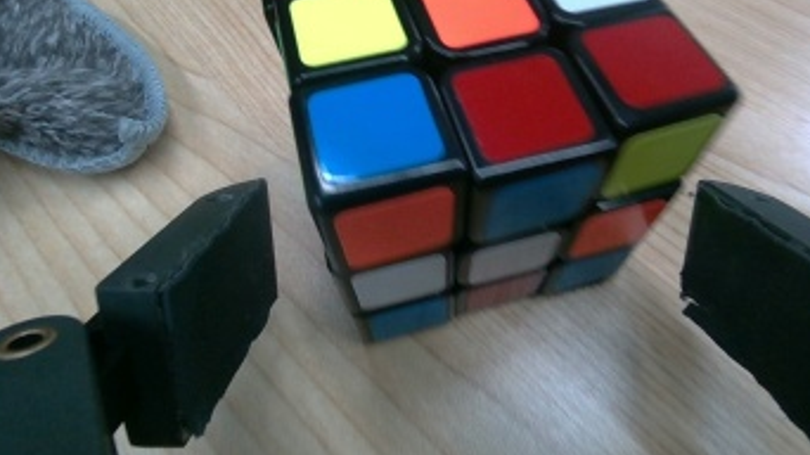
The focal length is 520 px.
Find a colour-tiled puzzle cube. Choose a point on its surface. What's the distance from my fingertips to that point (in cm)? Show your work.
Where the fingertips would meet: at (477, 205), depth ≈ 11.2 cm
Colour-tiled puzzle cube: at (512, 98), depth ≈ 6.6 cm
Forward = object depth - fingertip depth = 6.6 - 11.2 = -4.6 cm
Right of the fingertips ≈ 0.1 cm
Down from the fingertips ≈ -1.6 cm
Total distance = sqrt(forward^2 + right^2 + down^2) = sqrt((-4.6)^2 + 0.1^2 + (-1.6)^2) = 4.9 cm
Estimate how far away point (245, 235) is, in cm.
7.9
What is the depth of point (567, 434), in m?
0.096
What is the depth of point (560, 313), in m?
0.108
